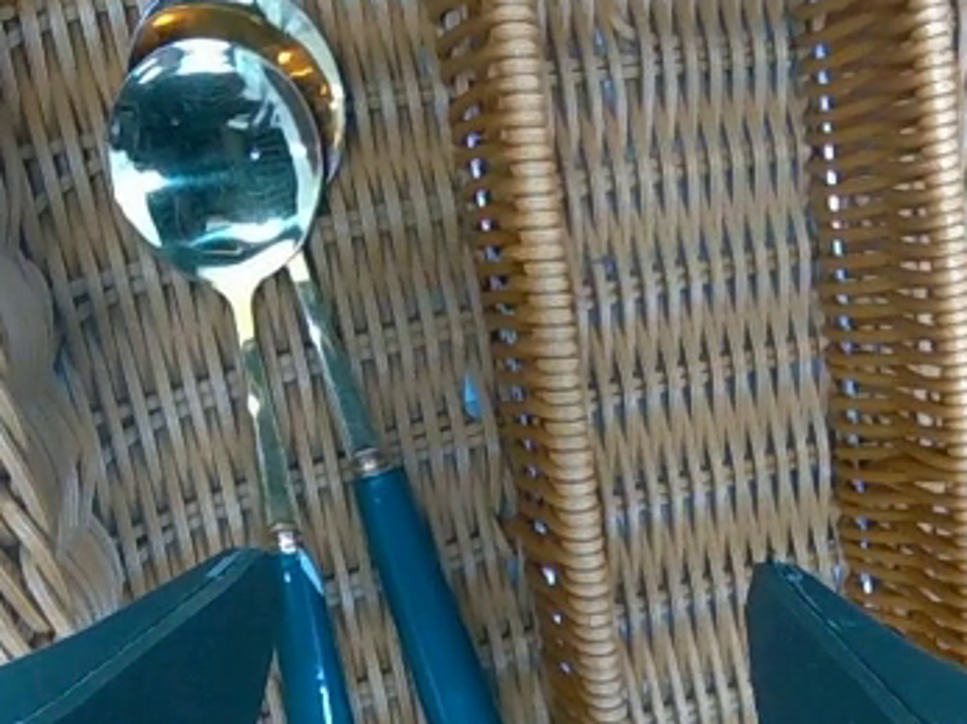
(1) Suppose the spoon at pixel [215, 154] is rotated so it points at the teal handle at pixel [455, 697]. Does it then point right or left in the camera's view?
Solution: right
(2) Which way would you flick the spoon at pixel [215, 154], left or right from the camera's view, to shrink its gap to the teal handle at pixel [455, 697]?
Solution: right
(3) Which half, bottom or top, does the wicker tray at pixel [840, 199] occupy after the frame is given a three-quarter turn anticlockwise?
Solution: bottom
